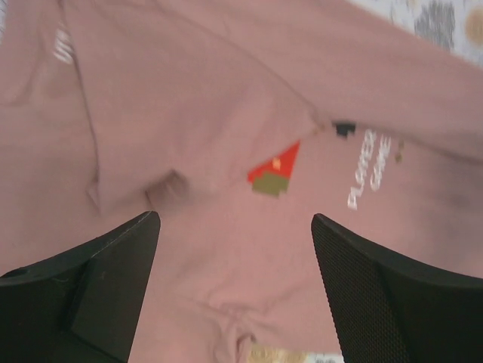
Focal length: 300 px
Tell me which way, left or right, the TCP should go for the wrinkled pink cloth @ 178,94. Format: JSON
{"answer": "left"}

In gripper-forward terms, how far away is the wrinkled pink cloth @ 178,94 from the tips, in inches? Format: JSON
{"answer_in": 5.1}

